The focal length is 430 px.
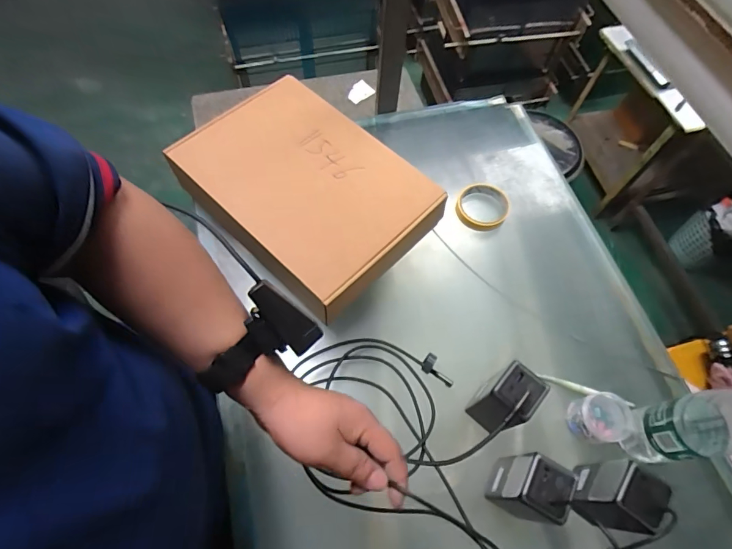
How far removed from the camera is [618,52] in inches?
51.85

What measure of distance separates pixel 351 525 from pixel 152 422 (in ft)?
1.387

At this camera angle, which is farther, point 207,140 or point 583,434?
point 207,140

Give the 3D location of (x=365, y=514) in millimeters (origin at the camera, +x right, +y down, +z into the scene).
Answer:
(0, 348, 618)

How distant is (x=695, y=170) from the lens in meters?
1.403

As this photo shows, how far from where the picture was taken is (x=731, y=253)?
1.388m

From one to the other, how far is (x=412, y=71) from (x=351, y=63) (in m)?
0.298

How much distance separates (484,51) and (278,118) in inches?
40.40

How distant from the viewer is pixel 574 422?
56.5 cm

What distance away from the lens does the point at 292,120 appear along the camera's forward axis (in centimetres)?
67.7

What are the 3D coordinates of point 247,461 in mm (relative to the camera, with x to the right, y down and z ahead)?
(-150, 236, 539)

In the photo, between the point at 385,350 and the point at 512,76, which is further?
the point at 512,76

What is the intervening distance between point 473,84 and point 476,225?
107.5 centimetres

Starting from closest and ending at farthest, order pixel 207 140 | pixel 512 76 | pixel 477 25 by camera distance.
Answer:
pixel 207 140 → pixel 477 25 → pixel 512 76

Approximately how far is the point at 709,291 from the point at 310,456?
1.707 metres

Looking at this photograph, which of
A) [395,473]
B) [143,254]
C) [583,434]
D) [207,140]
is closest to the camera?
[143,254]

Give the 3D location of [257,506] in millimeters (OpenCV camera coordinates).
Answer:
(-132, 281, 517)

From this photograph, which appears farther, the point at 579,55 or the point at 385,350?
the point at 579,55

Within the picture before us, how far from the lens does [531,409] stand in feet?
1.498

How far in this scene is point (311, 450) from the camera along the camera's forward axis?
1.133ft

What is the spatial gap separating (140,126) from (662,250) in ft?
6.789

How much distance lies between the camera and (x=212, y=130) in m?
0.659

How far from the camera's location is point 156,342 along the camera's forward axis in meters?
0.352
